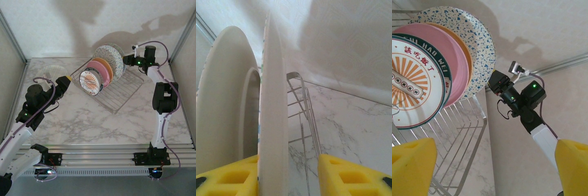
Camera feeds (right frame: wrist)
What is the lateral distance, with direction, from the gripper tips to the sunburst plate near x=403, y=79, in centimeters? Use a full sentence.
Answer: The sideways correction needed to align the end effector with the sunburst plate near x=403, y=79 is 17.7 cm left.
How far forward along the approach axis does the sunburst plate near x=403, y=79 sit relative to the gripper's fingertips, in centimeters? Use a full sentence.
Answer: In the gripper's forward direction, the gap from the tips to the sunburst plate near x=403, y=79 measures 20.7 cm.
